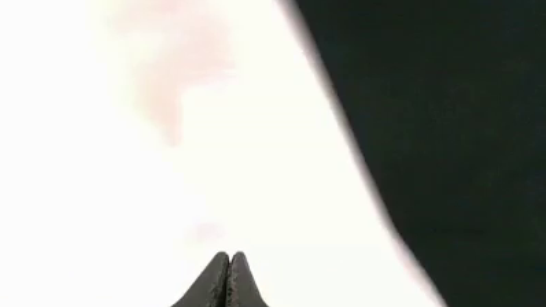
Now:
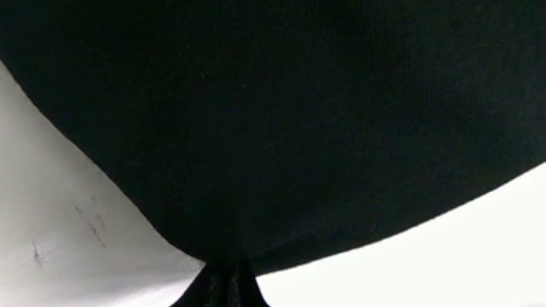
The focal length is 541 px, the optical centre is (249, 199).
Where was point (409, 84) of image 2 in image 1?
[433, 81]
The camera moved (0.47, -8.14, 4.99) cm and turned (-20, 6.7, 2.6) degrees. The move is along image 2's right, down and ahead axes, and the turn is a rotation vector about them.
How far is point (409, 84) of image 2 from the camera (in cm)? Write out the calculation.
Same point in image 1: (433, 81)
Lens distortion: small
Corrected for the turn = (433, 81) rotated by (20, -6.7, -2.6) degrees = (376, -143)
Parallax in y = -143 − 84 = -227 px
Pixels from centre = -143 − 199 = -342 px
Depth = (focal length × move down − pixels from centre × move ahead) / parallax = (541 × (-8.14) − (-342) × 4.99) / (-227) = (-4403.74 − (-1706.58)) / (-227) = -2697.16 / (-227) = 11.9 cm
